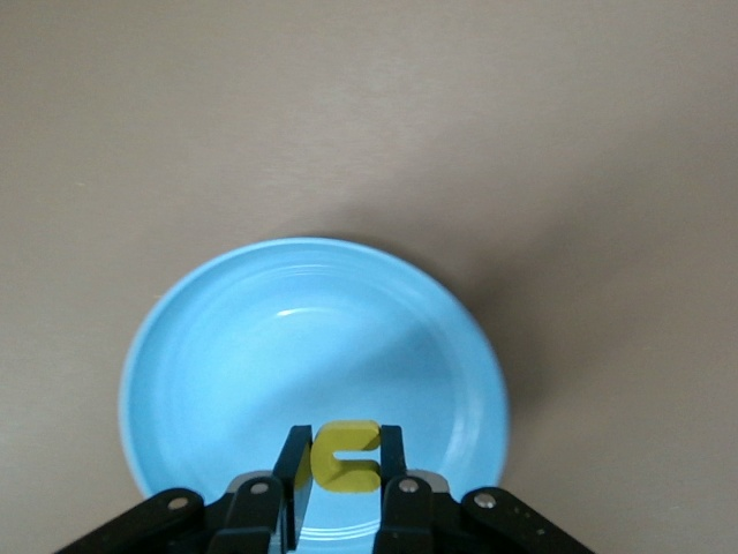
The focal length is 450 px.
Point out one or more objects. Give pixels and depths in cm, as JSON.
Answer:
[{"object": "blue plate", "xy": [208, 345], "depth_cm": 24.1}]

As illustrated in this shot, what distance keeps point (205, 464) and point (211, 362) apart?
60 millimetres

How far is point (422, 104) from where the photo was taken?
21.9cm

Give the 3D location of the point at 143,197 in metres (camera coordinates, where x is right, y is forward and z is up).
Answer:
(-0.121, 0.234, 0.044)

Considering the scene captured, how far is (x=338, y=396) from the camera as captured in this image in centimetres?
24.4

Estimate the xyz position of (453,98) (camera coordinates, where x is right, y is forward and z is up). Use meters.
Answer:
(0.040, 0.218, 0.090)

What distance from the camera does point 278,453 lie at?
0.252 metres

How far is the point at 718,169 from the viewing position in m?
0.219

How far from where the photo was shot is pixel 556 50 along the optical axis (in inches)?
8.36

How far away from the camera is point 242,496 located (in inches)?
4.43

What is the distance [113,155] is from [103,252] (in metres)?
0.052

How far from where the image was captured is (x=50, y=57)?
0.731ft

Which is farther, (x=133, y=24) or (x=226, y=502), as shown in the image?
(x=133, y=24)

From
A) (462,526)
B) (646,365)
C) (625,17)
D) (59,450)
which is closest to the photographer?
(462,526)

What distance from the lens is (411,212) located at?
0.752ft

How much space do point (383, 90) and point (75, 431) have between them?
26.0cm

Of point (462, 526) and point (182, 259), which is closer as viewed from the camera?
point (462, 526)

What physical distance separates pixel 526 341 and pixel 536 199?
0.075 metres
